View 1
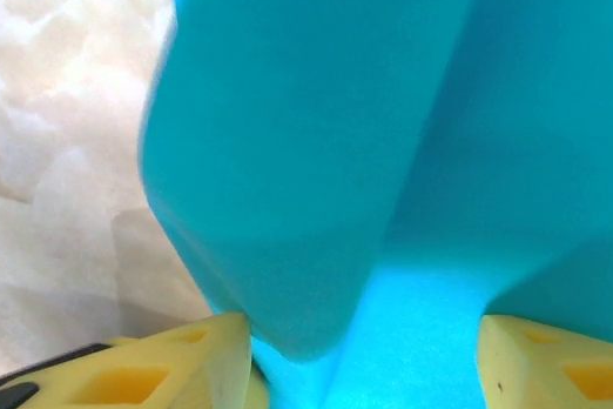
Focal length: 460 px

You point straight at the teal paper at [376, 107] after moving 0.1 cm to the right and 4.6 cm up.
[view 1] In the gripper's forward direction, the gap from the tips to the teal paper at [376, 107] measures 0.5 cm.
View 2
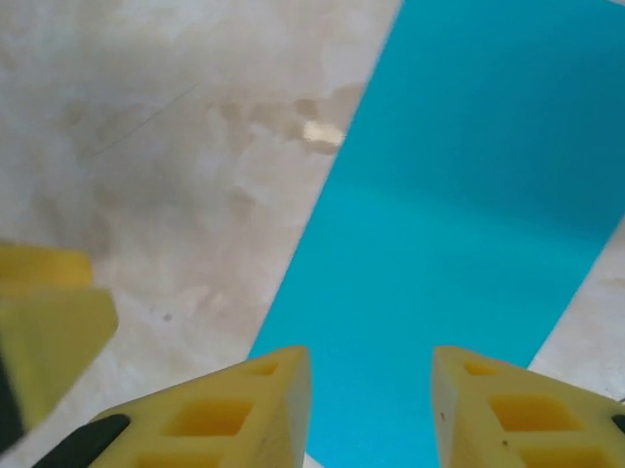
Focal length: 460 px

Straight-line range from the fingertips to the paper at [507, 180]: 8.3 cm.
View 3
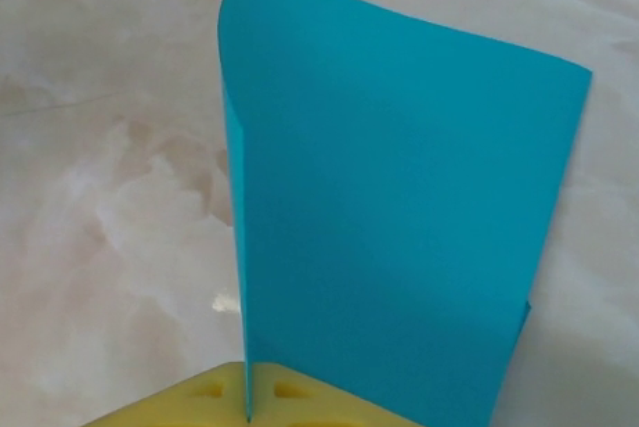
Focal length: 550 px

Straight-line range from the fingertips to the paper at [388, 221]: 6.2 cm.
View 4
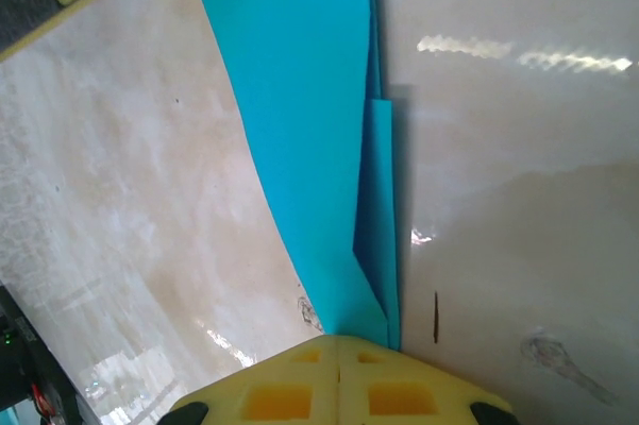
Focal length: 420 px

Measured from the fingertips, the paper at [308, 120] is 5.3 cm away.
